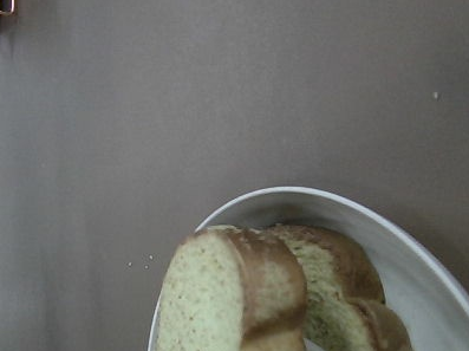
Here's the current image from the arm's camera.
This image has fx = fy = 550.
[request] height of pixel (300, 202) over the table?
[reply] 2 centimetres
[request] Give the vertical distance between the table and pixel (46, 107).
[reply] 0 centimetres
